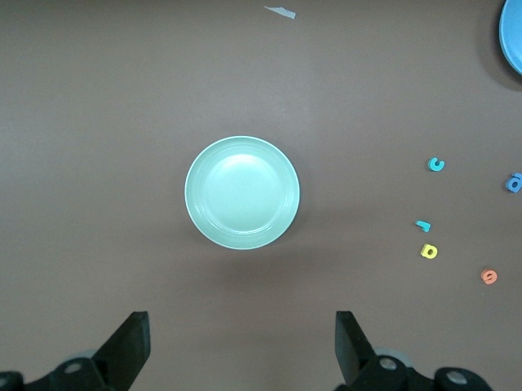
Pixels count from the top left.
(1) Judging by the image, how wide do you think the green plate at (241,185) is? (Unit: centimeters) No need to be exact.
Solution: Around 20 centimeters across.
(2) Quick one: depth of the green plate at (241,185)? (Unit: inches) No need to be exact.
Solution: 22 inches from the camera.
